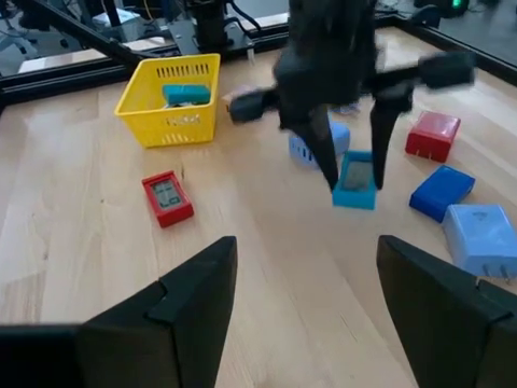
Prompt: How wide is the red block at x=431, y=134 from the gripper's point of view?
Response: approx. 44mm

Prompt: So which is further, the light blue block at x=485, y=239 or the red block at x=431, y=134?
Response: the red block

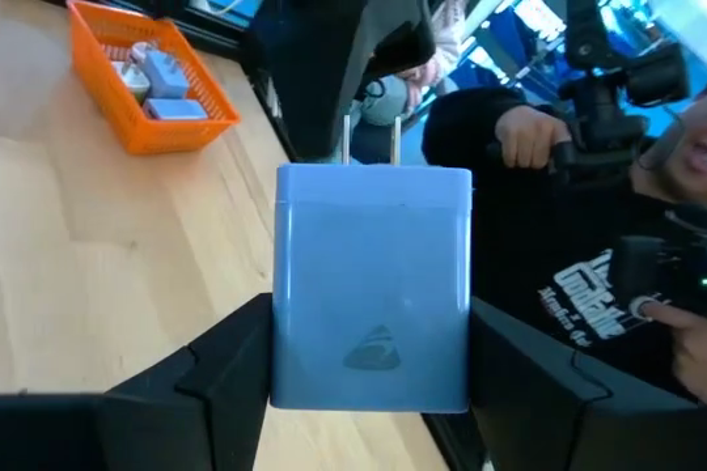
Prompt: How wide is the blue block from the gripper's point of view?
Response: approx. 44mm

